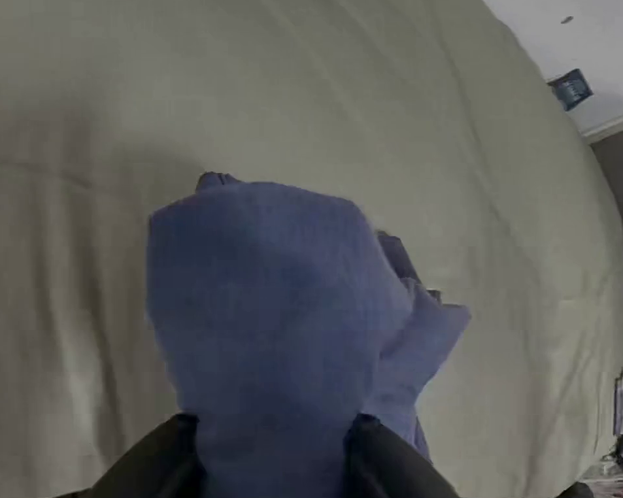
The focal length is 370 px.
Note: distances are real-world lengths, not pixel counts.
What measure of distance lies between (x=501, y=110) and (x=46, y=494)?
64.4 cm

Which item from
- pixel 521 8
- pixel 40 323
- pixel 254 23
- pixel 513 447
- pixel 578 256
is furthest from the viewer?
pixel 521 8

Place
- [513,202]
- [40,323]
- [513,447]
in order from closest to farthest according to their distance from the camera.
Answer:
1. [40,323]
2. [513,447]
3. [513,202]

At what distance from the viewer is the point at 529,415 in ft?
1.19

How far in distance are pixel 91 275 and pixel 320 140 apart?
6.38 inches

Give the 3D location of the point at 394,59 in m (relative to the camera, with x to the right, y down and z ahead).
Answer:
(0.083, -0.183, 0.326)

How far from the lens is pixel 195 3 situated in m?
0.20

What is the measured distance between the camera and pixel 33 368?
11.5cm

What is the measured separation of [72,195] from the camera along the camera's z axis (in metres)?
0.14

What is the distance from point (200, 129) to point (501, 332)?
0.33 metres

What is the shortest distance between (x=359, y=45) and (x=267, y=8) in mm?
92

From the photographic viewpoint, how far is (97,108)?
15.4 cm

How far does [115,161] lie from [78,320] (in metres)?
0.07

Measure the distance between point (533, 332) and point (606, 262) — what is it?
0.68m

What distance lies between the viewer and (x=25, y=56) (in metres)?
0.13

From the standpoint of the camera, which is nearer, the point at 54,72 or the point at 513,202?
the point at 54,72

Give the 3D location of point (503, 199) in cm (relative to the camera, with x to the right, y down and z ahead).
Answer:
(22.6, -5.8, 40.0)

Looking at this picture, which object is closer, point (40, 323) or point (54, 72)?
point (40, 323)

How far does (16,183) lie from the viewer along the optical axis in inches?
4.93

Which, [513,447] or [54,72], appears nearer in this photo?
[54,72]

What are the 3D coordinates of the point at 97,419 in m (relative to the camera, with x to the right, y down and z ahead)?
(-0.087, 0.072, 0.126)

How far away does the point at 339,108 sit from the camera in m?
0.26

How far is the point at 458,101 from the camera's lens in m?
0.40
